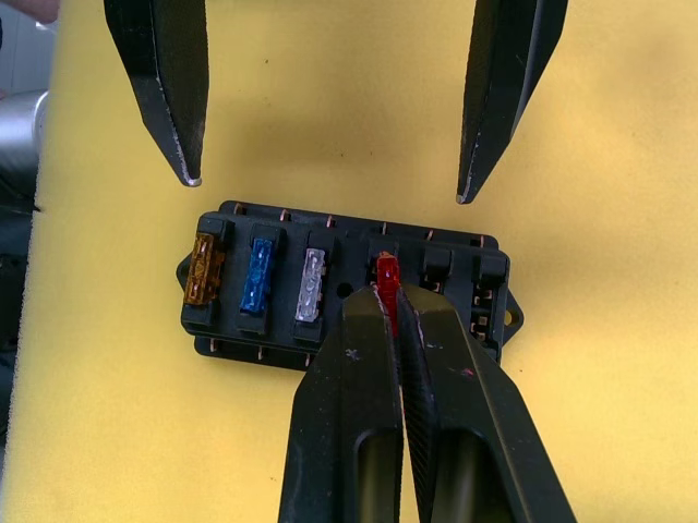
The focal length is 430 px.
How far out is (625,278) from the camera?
14.6 centimetres

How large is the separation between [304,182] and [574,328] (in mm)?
103

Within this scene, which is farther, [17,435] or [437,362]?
[17,435]

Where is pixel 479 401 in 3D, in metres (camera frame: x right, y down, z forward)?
(0.018, 0.020, 0.062)

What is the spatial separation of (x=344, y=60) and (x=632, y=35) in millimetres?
105

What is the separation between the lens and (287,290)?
0.129m

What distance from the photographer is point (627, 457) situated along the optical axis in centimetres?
13.7

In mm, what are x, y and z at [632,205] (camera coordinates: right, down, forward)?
(96, -20, 150)

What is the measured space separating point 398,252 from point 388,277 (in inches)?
0.84

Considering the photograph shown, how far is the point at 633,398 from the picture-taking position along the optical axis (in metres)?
0.140

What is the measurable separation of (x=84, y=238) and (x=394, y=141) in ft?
0.379

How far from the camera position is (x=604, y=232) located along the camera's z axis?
5.83 inches

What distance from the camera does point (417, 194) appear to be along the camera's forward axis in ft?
0.501

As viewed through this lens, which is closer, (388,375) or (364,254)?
(388,375)

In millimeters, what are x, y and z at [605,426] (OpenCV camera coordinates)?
(80, 52, 139)

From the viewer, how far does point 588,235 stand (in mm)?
148

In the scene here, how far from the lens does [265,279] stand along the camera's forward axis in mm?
125

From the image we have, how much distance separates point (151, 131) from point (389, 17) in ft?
0.350

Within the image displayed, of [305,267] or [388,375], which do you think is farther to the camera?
[305,267]

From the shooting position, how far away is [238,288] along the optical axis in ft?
0.424

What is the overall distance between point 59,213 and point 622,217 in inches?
7.80
